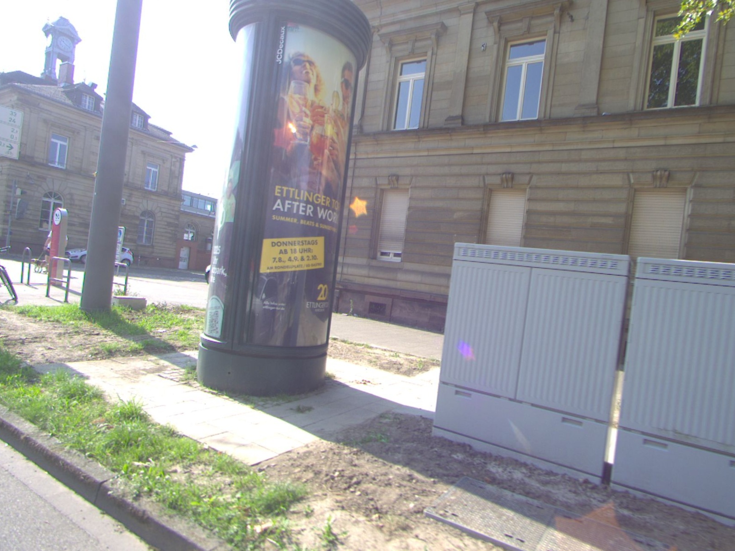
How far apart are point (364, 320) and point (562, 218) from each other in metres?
5.81

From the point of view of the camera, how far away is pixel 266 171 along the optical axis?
4980 mm

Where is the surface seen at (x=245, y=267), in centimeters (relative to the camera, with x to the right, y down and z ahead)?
(-131, -8, 498)

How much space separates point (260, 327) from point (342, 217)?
1.68 m

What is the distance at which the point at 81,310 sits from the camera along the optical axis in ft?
27.0

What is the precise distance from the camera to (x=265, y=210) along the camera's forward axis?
502 cm

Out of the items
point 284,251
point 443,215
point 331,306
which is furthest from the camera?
point 443,215

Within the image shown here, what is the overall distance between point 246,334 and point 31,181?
114ft

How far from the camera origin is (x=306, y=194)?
16.7 ft

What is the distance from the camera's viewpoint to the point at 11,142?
304 inches

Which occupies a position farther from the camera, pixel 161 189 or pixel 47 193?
pixel 161 189

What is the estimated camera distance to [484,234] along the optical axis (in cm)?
1193

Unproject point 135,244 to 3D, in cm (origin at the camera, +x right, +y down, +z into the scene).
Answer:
(-1870, -244, 3793)

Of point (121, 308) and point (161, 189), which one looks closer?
point (121, 308)

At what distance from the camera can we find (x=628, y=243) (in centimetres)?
1001

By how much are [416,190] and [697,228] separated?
22.7ft

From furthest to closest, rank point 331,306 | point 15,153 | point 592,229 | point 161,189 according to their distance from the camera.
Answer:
point 161,189 > point 592,229 > point 15,153 > point 331,306

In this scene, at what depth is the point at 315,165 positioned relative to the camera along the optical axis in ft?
16.9

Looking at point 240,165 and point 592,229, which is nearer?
point 240,165

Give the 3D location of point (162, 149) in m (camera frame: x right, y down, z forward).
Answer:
(-17.05, -10.05, 39.14)

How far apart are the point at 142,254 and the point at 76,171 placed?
7384 mm

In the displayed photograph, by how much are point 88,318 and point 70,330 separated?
3.07 feet

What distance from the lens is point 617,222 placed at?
10.1 metres
